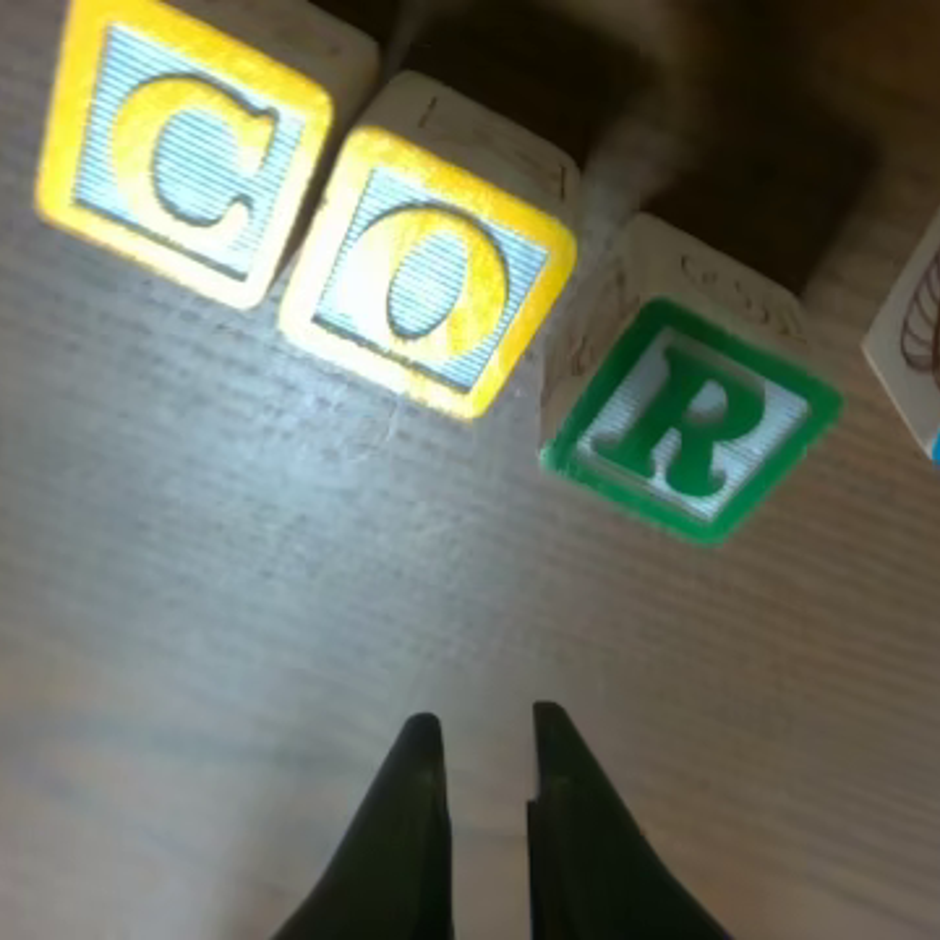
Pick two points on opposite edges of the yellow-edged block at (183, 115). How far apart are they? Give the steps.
Real size ≈ 2.9 cm
Edge pixels: (61, 58), (312, 176)
Apparent size = √((312 - 61)² + (176 - 58)²) = 277 px
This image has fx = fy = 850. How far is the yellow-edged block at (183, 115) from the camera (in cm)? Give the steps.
Depth = focal length × real size / apparent size = 850 × 2.9 / 277 = 8.9 cm
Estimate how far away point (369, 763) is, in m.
0.212
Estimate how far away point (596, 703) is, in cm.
19.0
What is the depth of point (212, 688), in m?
0.200
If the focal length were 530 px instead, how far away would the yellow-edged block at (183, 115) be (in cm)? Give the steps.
Depth = focal length × real size / apparent size = 530 × 2.9 / 277 = 5.5 cm
